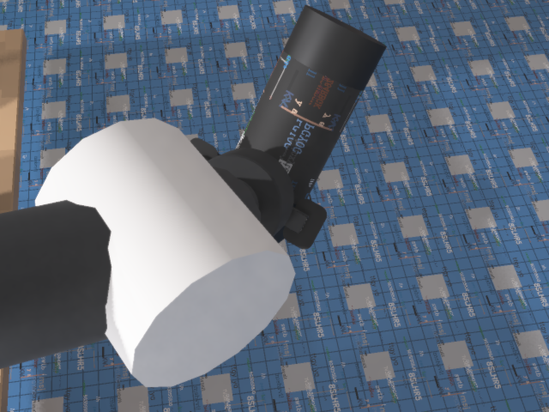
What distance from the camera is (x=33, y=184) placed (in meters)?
1.933

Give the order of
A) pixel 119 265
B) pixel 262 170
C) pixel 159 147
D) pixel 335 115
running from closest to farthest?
1. pixel 119 265
2. pixel 159 147
3. pixel 262 170
4. pixel 335 115

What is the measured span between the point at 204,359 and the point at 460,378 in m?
1.298

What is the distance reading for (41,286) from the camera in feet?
1.265

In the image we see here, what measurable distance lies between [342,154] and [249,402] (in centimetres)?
72.8

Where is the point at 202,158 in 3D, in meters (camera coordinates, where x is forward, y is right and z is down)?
(0.458, -0.044, -0.029)

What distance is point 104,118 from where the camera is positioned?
207.6 cm

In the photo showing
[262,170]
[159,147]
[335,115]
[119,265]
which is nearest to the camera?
[119,265]

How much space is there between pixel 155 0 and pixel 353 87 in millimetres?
1900

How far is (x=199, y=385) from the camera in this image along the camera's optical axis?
5.296ft

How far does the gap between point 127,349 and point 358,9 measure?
2126 mm

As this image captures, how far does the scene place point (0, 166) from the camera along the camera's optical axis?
3.555 ft

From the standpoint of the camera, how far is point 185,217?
400mm

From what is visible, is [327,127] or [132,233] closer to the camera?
[132,233]

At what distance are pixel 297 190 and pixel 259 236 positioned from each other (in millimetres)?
238

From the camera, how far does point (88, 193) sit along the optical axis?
0.417m

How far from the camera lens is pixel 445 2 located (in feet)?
7.895

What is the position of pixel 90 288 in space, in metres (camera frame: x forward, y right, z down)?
(0.396, -0.095, 0.043)

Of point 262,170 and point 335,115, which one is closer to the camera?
point 262,170

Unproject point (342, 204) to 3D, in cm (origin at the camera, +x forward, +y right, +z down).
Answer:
(191.3, 17.1, -0.3)

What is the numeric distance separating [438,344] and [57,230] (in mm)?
1400

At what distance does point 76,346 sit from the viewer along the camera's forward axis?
41.9 cm

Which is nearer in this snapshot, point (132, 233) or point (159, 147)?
point (132, 233)
